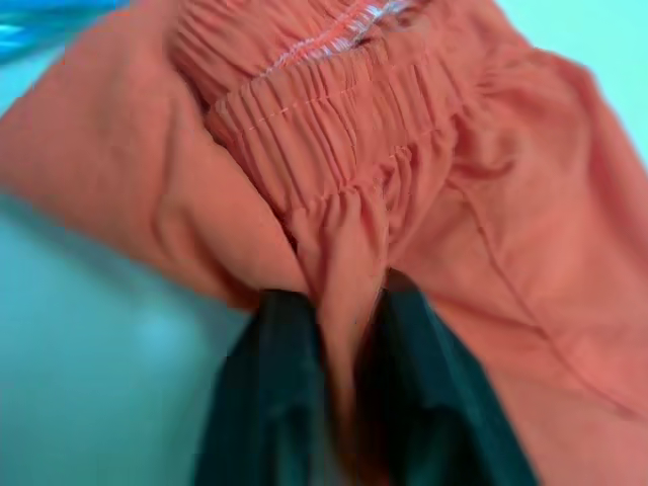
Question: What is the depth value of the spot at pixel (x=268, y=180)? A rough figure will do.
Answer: About 8 cm.

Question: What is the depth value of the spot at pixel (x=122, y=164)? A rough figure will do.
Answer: About 8 cm.

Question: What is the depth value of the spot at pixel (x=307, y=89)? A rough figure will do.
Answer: About 8 cm.

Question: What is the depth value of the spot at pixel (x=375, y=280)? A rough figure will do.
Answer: About 7 cm.

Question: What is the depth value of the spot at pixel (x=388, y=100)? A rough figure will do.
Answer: About 9 cm.

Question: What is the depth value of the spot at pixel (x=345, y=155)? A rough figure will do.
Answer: About 8 cm.

